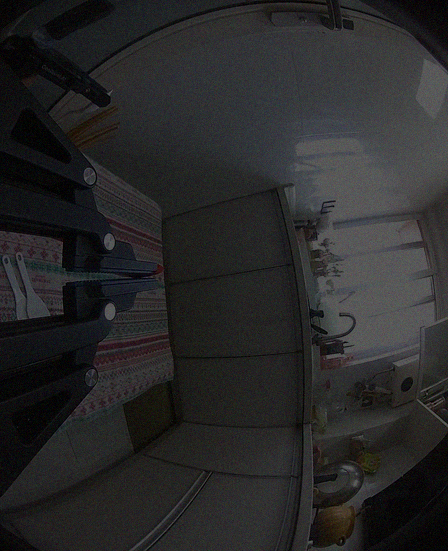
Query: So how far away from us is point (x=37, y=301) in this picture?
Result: About 11.3 in
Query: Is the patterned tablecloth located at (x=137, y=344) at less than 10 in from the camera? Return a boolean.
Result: False
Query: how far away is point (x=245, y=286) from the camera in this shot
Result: About 39.6 in
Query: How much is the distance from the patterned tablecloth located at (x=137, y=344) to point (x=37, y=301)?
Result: About 11.8 in
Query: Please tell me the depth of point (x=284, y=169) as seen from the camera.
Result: About 32.8 in
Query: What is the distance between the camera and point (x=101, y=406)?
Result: About 14.3 in
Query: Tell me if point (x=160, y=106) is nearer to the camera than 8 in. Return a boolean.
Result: False
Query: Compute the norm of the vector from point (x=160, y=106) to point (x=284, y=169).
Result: About 24.1 in
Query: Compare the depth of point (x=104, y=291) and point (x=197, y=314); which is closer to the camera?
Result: Point (x=104, y=291)
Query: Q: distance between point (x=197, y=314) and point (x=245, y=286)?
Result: About 11.1 in
